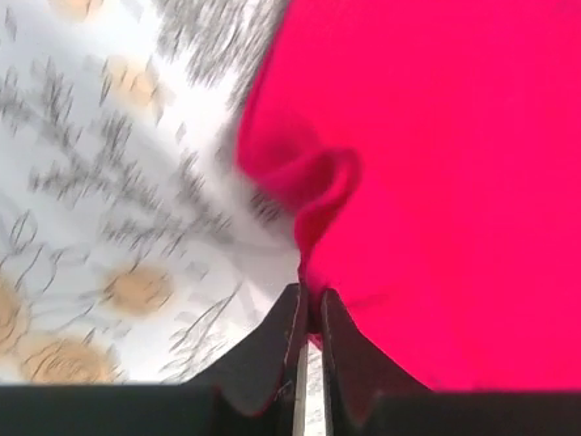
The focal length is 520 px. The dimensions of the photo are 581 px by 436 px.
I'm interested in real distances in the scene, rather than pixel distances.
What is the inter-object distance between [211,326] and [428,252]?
3.47 inches

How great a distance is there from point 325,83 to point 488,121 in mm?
66

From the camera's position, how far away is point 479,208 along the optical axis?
199 mm

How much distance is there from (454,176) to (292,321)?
108 millimetres

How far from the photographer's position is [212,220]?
0.176 meters

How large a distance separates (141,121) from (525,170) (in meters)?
0.144

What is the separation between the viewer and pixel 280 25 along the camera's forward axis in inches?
6.34

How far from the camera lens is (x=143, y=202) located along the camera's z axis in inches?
6.61

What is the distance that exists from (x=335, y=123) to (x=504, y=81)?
2.60 inches

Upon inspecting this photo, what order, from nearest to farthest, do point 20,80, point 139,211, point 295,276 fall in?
1. point 20,80
2. point 139,211
3. point 295,276

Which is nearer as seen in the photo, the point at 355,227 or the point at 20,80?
the point at 20,80

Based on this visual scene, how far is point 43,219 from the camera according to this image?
162 mm

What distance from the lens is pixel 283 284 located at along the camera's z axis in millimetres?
192

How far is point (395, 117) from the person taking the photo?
0.590 ft

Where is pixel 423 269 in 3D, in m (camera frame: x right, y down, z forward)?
(0.053, 0.020, 0.201)

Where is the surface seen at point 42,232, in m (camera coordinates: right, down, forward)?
(-0.077, 0.005, 0.163)

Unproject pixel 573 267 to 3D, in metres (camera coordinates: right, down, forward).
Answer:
(0.125, 0.022, 0.219)

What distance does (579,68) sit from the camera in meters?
0.191

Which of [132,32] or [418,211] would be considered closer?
[132,32]

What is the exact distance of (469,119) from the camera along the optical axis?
0.612 ft

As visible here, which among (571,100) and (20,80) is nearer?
(20,80)

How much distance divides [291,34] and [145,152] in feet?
0.191

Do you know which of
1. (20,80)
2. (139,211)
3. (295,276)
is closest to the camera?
(20,80)
